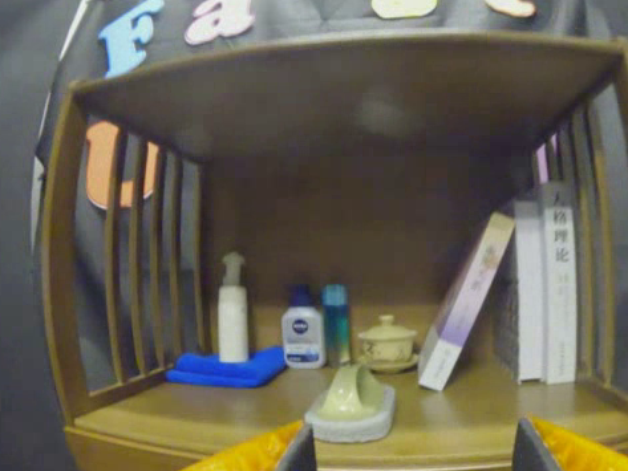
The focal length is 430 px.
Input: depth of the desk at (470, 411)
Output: ~35.5 cm
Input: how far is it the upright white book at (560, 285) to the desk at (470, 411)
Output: ~18.8 cm
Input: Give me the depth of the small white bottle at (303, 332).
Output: ~59.6 cm
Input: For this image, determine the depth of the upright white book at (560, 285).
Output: ~40.5 cm
